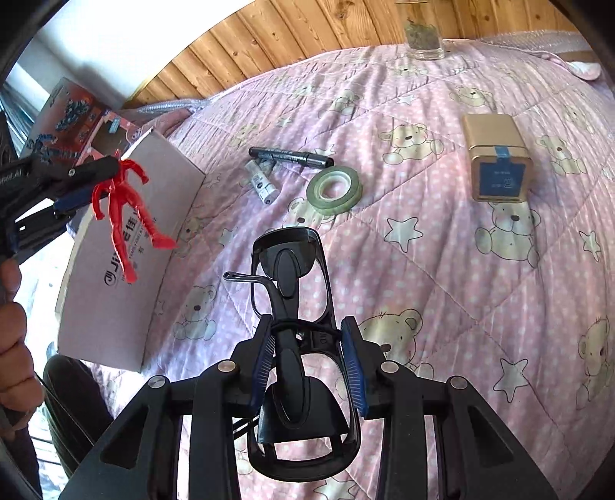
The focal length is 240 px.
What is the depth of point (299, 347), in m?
0.114
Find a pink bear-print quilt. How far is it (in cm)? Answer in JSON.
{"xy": [498, 295], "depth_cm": 11.1}
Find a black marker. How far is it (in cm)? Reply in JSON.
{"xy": [265, 153], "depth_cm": 25.9}
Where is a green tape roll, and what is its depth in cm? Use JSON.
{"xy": [325, 205], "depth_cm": 19.1}
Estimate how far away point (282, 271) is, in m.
0.139
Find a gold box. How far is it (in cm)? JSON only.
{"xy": [498, 174], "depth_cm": 11.1}
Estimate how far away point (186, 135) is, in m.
0.504
